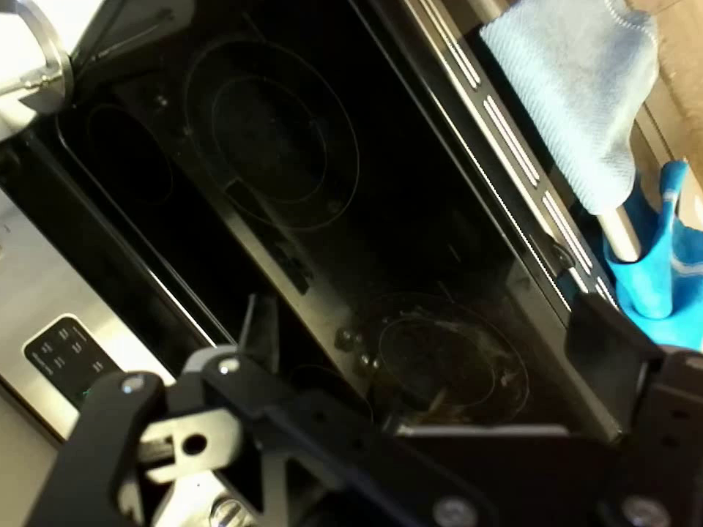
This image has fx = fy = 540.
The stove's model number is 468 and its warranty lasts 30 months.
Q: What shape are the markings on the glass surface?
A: Circles, some inside others.
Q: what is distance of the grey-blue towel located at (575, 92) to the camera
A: Its depth is about 52.0 cm.
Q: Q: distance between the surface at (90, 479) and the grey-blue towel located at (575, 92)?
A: Looks like 54.2 cm.
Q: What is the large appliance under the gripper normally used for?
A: It is normally used for cooking food.
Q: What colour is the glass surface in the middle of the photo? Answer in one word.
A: Black
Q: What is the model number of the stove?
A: The stove's model number is 468.
